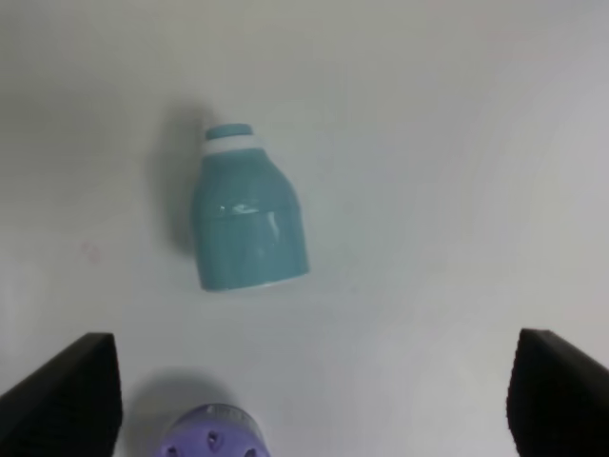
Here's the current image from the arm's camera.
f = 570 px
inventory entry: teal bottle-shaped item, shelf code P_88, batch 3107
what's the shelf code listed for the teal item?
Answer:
P_88
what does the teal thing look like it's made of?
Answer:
shiny plastic, it seems
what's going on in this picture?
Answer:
a teal bottle-shaped object lies on a plain pale surface, with a purple thing with holes partly in view below it and dark gripper fingers at the bottom corners.
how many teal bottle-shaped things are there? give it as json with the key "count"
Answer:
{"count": 1}
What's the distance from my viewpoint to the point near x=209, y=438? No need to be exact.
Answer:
Approximately 32 cm.
